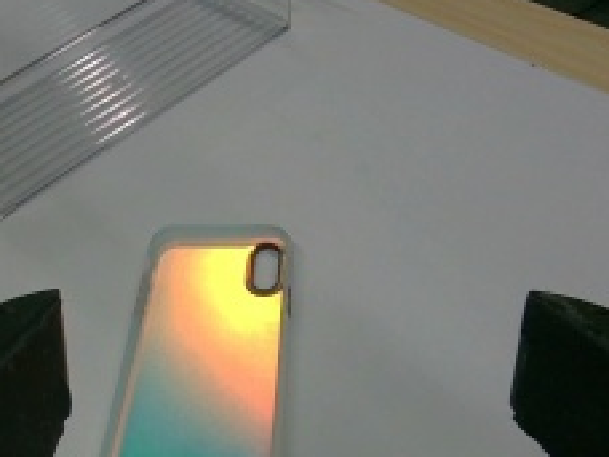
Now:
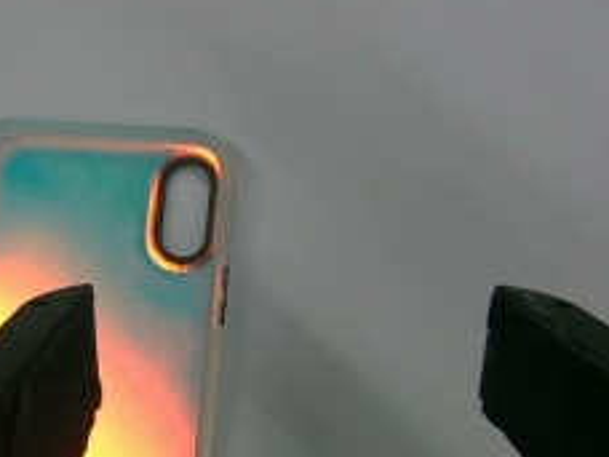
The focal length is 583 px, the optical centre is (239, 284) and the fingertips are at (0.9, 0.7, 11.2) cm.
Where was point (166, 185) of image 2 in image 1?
[255, 259]
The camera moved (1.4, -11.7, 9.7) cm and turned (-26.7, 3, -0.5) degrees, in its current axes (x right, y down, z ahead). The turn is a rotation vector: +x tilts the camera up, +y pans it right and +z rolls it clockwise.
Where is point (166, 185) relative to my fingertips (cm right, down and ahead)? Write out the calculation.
Same point in image 1: (255, 259)
Lens distortion: small
Corrected for the turn = (255, 259) rotated by (26.7, -3, 0.5) degrees = (226, -41)
Parallax in y = -41 - 185 = -226 px
Pixels from centre = -41 - 284 = -325 px
Depth = (focal length * move down - pixels from centre * move ahead) / parallax = (583 * (-11.7) - (-325) * 9.7) / (-226) = (-6821.1 - (-3152.5)) / (-226) = -3668.6 / (-226) = 16.2 cm
Right of the camera = (x - centre x) * depth / focal length = (166 - 239) * 16.2 / 583 = -2.0 cm
Down from the camera = (y - centre y) * depth / focal length = (185 - 284) * 16.2 / 583 = -2.8 cm
From the fingertips = (right, down, depth) - fingertips = (-2.0, -2.8, 16.2) - (0.9, 0.7, 11.2) = (-2.9, -3.5, 5.0) cm
If I closed now, would that point be between the fingertips? no
